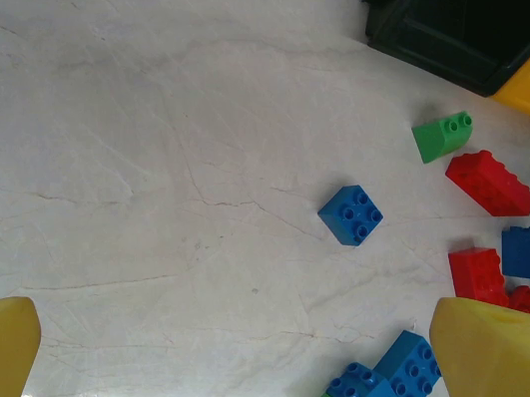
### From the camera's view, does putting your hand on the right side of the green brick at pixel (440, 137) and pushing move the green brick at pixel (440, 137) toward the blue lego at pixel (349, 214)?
yes

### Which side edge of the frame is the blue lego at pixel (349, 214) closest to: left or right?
right

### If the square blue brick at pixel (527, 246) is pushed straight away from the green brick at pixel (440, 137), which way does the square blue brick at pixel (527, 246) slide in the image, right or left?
right

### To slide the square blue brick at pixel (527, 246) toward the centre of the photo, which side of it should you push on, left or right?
right

